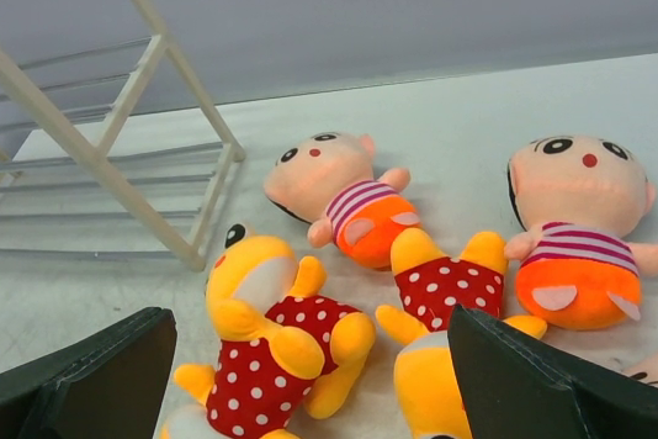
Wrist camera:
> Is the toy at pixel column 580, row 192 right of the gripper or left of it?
right
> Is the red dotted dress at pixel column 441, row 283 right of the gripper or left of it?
right
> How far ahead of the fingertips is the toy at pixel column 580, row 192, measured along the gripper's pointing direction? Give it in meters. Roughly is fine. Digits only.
0.19
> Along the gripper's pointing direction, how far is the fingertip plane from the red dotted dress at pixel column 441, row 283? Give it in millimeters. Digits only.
150
